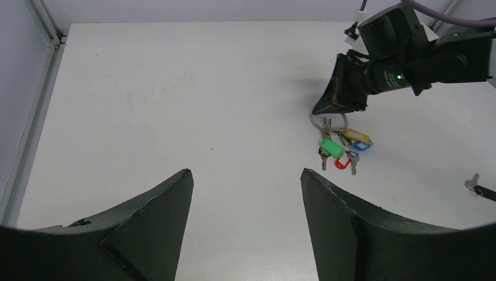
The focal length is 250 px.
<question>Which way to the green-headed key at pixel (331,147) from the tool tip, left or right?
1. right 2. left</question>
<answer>1</answer>
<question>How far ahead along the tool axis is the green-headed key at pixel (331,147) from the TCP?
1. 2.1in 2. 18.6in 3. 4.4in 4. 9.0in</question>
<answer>4</answer>
